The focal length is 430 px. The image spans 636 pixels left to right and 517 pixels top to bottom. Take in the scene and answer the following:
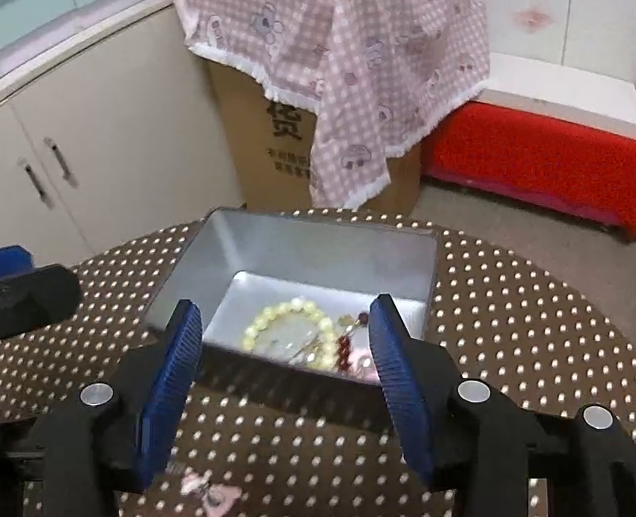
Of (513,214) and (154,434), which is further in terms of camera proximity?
(513,214)

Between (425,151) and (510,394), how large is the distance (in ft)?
3.828

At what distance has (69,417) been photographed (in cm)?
6.7

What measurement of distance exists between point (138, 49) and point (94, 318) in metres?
0.759

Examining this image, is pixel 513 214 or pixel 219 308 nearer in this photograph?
pixel 219 308

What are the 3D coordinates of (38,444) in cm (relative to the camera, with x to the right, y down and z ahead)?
(-5.1, 3.7, 6.4)

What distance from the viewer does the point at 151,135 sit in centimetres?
94.9

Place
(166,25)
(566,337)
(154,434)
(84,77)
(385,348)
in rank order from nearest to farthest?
(154,434) → (385,348) → (566,337) → (84,77) → (166,25)

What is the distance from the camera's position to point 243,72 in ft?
3.122

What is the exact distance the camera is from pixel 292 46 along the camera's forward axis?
2.457ft

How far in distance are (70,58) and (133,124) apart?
0.227 m

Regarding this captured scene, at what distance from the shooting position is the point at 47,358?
28.1cm

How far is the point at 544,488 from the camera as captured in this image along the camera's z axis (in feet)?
0.618

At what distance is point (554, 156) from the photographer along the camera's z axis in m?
1.075

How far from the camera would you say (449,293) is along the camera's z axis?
0.287 meters

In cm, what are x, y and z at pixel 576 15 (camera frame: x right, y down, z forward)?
(84.1, -72.7, 102.7)

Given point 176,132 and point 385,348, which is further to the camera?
point 176,132

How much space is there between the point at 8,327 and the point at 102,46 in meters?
0.870

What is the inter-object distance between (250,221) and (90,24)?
2.861 feet

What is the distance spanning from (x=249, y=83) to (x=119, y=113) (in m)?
0.317

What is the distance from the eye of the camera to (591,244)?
1.159m

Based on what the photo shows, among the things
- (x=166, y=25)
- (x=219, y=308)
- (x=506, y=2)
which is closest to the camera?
(x=219, y=308)

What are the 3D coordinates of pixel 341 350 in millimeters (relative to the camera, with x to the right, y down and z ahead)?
(15, 57, 263)
